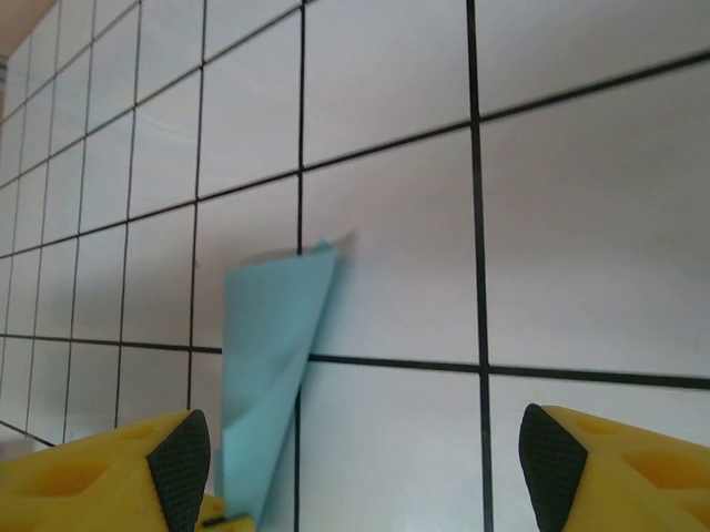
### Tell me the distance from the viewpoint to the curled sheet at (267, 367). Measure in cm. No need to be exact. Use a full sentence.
The estimated depth of the curled sheet at (267, 367) from the camera is 24 cm.

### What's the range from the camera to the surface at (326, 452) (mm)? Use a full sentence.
Measured from the camera, the surface at (326, 452) is 212 mm away.

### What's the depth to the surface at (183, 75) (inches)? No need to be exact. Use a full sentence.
The depth of the surface at (183, 75) is 13 in.

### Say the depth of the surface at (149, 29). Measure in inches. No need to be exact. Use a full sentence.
The surface at (149, 29) sits 14 in from the camera.

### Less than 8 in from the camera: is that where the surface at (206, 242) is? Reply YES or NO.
NO

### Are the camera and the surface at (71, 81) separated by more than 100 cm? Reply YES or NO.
NO

